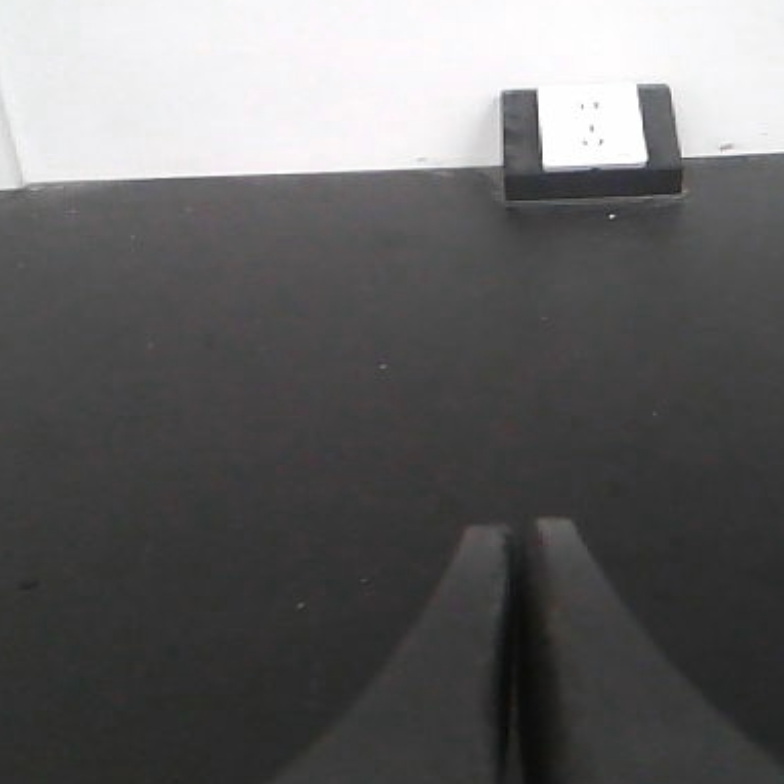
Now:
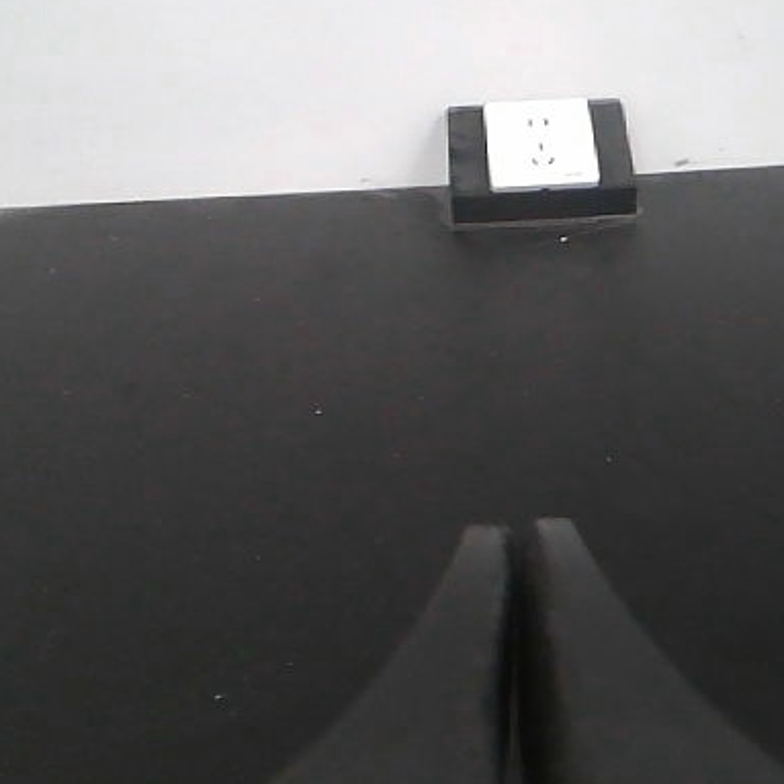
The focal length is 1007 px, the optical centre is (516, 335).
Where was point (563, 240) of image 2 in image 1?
[612, 217]
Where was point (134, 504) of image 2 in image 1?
[215, 443]
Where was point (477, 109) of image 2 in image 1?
[531, 92]
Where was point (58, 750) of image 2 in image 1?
[157, 646]
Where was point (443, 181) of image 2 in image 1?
[496, 160]
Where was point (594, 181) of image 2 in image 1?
[642, 162]
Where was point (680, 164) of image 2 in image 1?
[725, 148]
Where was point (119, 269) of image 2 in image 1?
[193, 237]
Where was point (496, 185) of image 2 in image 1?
[548, 164]
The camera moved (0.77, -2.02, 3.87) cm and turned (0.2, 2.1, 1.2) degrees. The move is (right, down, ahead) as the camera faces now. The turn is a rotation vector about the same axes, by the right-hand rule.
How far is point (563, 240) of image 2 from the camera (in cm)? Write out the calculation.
Match in image 1: (612, 217)
Lens distortion: small
With the camera's turn undone = (612, 217) rotated by (-0.2, -2.1, -1.2) degrees = (572, 219)
Shift in y = 219 - 240 = -21 px
Pixels from centre = 219 - 335 = -116 px
Depth = (focal length · move down - pixels from centre · move ahead) / shift = (1007 · (-2.02) - (-116) · 3.87) / (-21) = (-2034.14 - (-448.92)) / (-21) = -1585.22 / (-21) = 75.5 cm
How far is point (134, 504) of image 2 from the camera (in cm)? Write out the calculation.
Match in image 1: (215, 443)
Lens distortion: small
With the camera's turn undone = (215, 443) rotated by (-0.2, -2.1, -1.2) degrees = (177, 455)
Shift in y = 455 - 504 = -49 px
Pixels from centre = 455 - 335 = 120 px
Depth = (focal length · move down - pixels from centre · move ahead) / shift = (1007 · (-2.02) - 120 · 3.87) / (-49) = (-2034.14 - 464.4) / (-49) = -2498.54 / (-49) = 51.0 cm
